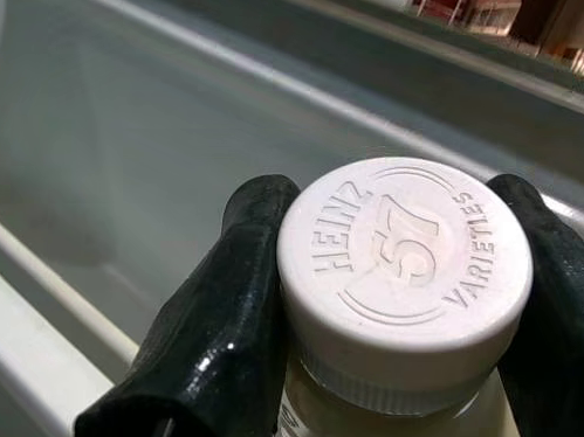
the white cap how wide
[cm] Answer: 3.5 centimetres or so.
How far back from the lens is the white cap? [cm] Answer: Looks like 6.7 centimetres.
